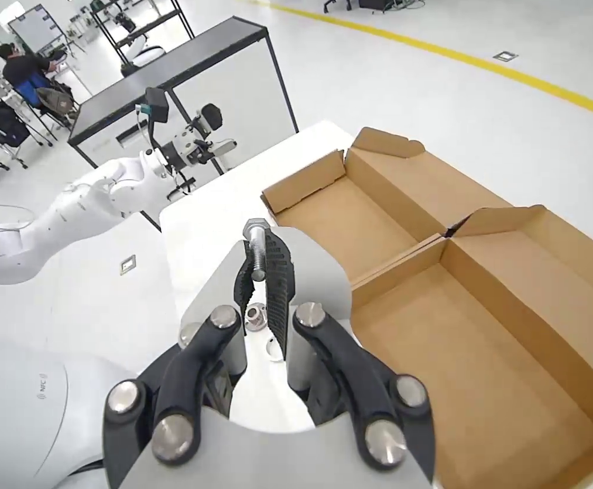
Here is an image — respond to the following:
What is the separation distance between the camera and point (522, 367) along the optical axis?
0.38 m

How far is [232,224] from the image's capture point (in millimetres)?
706

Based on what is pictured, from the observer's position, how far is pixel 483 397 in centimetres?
37.2

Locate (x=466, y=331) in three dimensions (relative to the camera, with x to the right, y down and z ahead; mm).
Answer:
(255, 134, 426)

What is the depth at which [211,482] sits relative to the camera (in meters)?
0.05

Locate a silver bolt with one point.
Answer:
(256, 247)

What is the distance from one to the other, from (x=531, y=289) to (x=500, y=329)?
7.3 cm

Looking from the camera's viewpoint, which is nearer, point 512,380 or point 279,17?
point 512,380

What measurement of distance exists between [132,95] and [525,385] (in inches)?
45.88

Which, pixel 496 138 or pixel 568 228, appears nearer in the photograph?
pixel 568 228

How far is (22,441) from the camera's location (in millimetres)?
314

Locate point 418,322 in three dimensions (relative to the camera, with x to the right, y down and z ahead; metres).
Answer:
(0.191, 0.127, 0.453)

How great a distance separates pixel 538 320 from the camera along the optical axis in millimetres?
354

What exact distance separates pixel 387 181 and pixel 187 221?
52.7 cm

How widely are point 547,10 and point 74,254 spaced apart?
4137 millimetres

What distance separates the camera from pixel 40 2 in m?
3.91

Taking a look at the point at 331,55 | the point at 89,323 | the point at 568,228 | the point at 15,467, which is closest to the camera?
the point at 15,467

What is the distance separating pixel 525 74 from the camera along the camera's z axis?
5.769 feet
